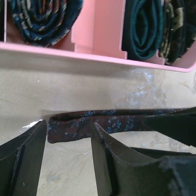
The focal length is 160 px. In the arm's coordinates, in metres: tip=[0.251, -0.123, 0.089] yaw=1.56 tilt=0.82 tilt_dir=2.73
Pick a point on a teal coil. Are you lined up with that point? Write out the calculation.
Teal coil: pixel (143, 28)
Spot straight below the gripper: (47, 111)
Gap right in the picture ≈ 0.105 m
Gap up in the picture ≈ 0.106 m
Picture right, in the arm's axes = (cos(yaw), sin(yaw)) = (cos(1.56), sin(1.56)) = (0.011, 1.000)
Picture up, in the arm's axes = (-sin(yaw), cos(yaw)) = (-1.000, 0.011)
Move = gap right * picture right + gap up * picture up = 0.105 * (0.011, 1.000) + 0.106 * (-1.000, 0.011) = (-0.105, 0.106) m
Goal = tip + move = (0.251, -0.123) + (-0.105, 0.106) = (0.146, -0.017) m
Distance to move = sqrt((-0.105)^2 + 0.106^2) = 0.149 m
Lined up (within 0.02 m)? 0.149 >= 0.02, so no
